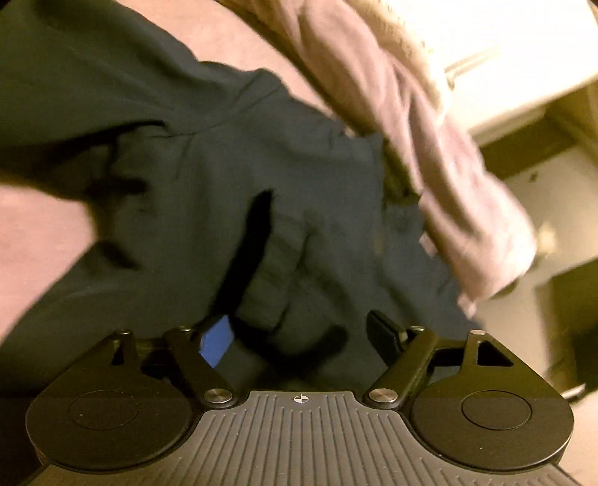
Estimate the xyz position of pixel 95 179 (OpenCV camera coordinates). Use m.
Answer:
(-0.111, -0.038, 0.121)

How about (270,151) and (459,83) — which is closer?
(270,151)

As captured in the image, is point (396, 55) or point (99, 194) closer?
point (99, 194)

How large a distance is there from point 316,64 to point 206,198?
365 millimetres

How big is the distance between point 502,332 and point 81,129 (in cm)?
238.9

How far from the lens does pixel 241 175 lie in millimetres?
172

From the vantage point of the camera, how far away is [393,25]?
0.403 meters

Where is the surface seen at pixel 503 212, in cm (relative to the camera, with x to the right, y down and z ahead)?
(47.7, -8.7, 52.9)

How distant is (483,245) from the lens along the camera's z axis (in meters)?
0.502

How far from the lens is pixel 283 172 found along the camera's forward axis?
207mm

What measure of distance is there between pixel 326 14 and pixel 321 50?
2.90 inches

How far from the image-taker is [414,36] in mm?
419

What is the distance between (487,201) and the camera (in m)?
0.526

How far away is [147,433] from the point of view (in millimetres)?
44

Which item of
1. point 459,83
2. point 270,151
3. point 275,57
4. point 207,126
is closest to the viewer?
point 207,126

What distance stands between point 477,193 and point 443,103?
0.235m

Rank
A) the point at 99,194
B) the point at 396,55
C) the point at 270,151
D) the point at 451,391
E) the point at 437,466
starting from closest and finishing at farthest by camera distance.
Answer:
1. the point at 437,466
2. the point at 451,391
3. the point at 99,194
4. the point at 270,151
5. the point at 396,55

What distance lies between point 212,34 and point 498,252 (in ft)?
2.163

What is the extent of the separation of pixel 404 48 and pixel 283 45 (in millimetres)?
255

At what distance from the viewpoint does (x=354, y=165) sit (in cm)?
27.8

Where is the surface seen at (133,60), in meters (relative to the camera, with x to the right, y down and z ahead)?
(-0.104, -0.118, 0.124)

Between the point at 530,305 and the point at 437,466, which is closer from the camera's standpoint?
the point at 437,466

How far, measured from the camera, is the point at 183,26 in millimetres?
227
